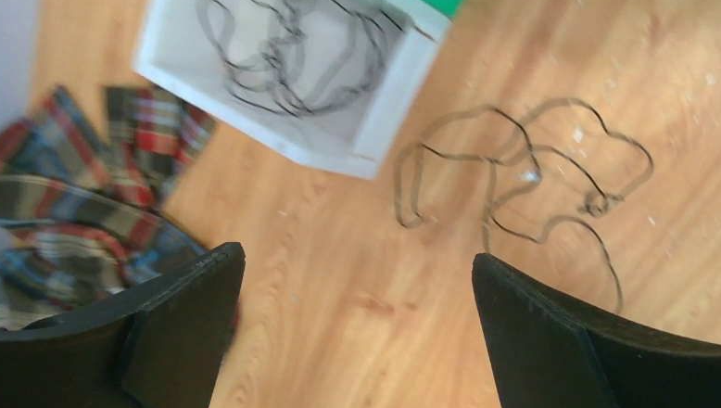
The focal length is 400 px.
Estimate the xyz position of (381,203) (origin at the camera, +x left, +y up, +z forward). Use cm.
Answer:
(-1.7, 0.0, 33.3)

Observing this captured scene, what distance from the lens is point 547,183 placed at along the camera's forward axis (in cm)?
29.3

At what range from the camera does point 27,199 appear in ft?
1.32

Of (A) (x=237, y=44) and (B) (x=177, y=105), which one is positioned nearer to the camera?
(A) (x=237, y=44)

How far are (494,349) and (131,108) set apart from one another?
1.233ft

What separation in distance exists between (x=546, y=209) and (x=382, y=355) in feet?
0.63

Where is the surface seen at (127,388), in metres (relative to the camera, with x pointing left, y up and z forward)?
(0.046, -0.036, 0.077)

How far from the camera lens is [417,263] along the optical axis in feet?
1.10

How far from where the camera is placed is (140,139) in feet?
1.21

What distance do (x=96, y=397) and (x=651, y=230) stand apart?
32.9 centimetres

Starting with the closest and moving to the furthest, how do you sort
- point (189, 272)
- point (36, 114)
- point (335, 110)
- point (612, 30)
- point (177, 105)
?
point (189, 272) → point (612, 30) → point (335, 110) → point (177, 105) → point (36, 114)

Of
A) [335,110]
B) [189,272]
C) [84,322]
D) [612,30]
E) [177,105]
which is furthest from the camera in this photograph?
[177,105]

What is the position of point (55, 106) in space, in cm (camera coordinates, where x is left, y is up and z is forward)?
(30.6, 9.8, 39.6)

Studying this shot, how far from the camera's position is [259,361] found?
408mm

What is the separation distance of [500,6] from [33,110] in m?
0.46

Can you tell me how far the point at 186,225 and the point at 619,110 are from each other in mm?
379

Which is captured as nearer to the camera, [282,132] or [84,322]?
[84,322]

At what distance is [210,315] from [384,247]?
0.23 metres

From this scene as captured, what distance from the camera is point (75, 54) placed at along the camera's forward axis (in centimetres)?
38.5

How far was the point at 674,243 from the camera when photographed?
278 mm

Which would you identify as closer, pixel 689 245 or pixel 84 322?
pixel 84 322

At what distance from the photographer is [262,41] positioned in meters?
0.33

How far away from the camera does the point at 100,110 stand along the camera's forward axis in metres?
0.39
